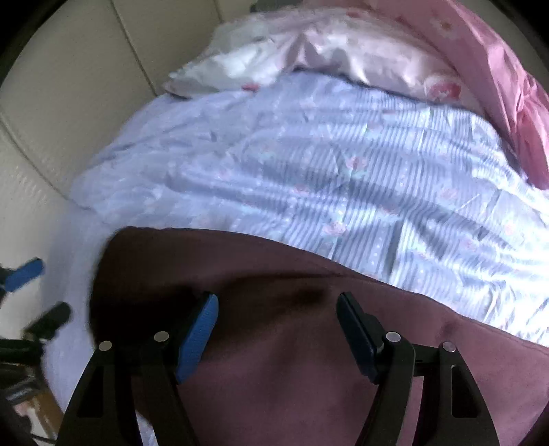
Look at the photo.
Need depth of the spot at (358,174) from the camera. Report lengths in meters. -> Approx. 0.198 meters.
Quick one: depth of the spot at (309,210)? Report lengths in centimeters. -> Approx. 22.8 centimeters.
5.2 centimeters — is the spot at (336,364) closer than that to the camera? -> No.
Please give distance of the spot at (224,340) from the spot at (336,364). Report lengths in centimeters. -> Approx. 6.6 centimeters.
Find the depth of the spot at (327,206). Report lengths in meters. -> Approx. 0.224 meters.
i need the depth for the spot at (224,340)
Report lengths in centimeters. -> Approx. 10.6 centimeters.
